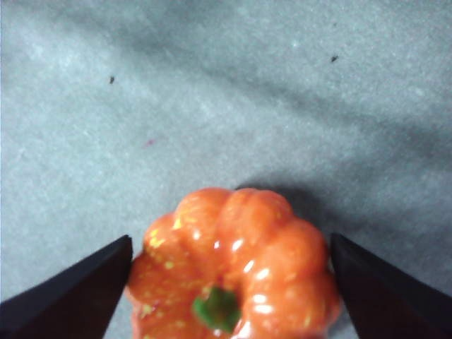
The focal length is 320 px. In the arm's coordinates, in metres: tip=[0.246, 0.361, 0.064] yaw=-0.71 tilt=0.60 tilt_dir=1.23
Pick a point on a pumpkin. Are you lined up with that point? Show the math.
Pumpkin: at (233, 268)
Going straight down, the gripper lands at: (234, 245)
Error right in the image: about 0.006 m
Error up in the image: about -0.005 m
Image right, in the arm's axes = (cos(yaw), sin(yaw)) = (cos(-0.71), sin(-0.71)) = (0.758, -0.652)
Image up, in the arm's axes = (-sin(yaw), cos(yaw)) = (0.652, 0.758)
Move = error right * image right + error up * image up = 0.006 * (0.758, -0.652) + (-0.005) * (0.652, 0.758) = (0.001, -0.008) m
Target = tip + move = (0.246, 0.361) + (0.001, -0.008) = (0.247, 0.353) m
Length of the move = sqrt(0.001^2 + (-0.008)^2) = 0.008 m
Lined up (within 0.02 m)? 0.008 < 0.02, so yes
